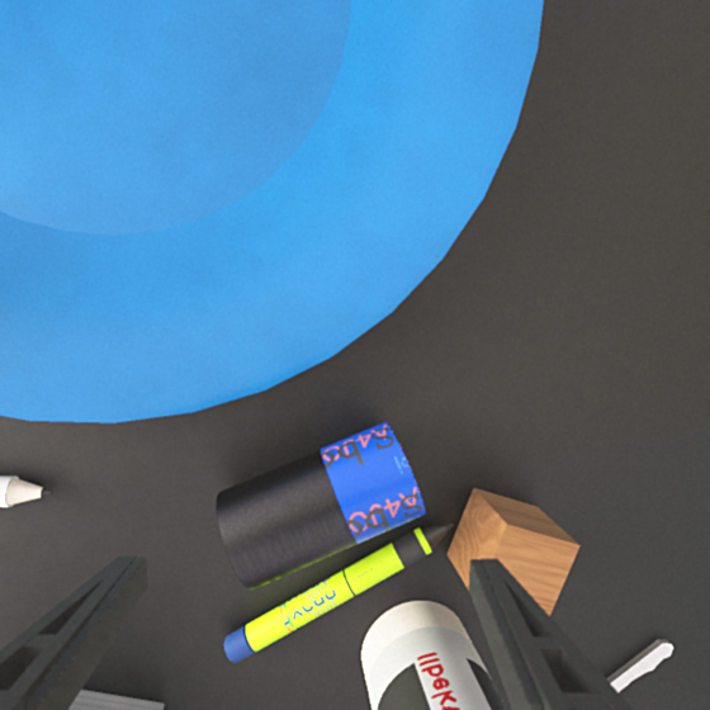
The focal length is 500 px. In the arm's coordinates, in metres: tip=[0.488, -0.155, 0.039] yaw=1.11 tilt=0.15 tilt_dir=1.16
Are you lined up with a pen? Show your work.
Pen: at (332, 592)
Where the gripper would land: (301, 500)
Error right in the picture ≈ 0.011 m
Error up in the picture ≈ -0.046 m
Picture right, in the arm's axes = (cos(yaw), sin(yaw)) = (cos(1.11), sin(1.11)) = (0.445, 0.896)
Picture up, in the arm's axes = (-sin(yaw), cos(yaw)) = (-0.896, 0.445)
Move = error right · picture right + error up · picture up = 0.011 · (0.445, 0.896) + (-0.046) · (-0.896, 0.445) = (0.046, -0.011) m
New position = tip + move = (0.488, -0.155) + (0.046, -0.011) = (0.534, -0.166) m
Distance to move = √(0.046² + (-0.011)²) = 0.047 m
Lined up (within 0.02 m)? 0.047 ≥ 0.02, so no
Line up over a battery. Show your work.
Battery: at (317, 506)
Where the gripper would land: (301, 500)
Error right in the picture ≈ 0.005 m
Error up in the picture ≈ -0.001 m
Picture right, in the arm's axes = (cos(yaw), sin(yaw)) = (cos(1.11), sin(1.11)) = (0.445, 0.896)
Picture up, in the arm's axes = (-sin(yaw), cos(yaw)) = (-0.896, 0.445)
Move = error right · picture right + error up · picture up = 0.005 · (0.445, 0.896) + (-0.001) · (-0.896, 0.445) = (0.003, 0.004) m
New position = tip + move = (0.488, -0.155) + (0.003, 0.004) = (0.491, -0.151) m
Distance to move = √(0.003² + 0.004²) = 0.005 m
Already lined up (within 0.02 m)? 0.005 < 0.02, so yes
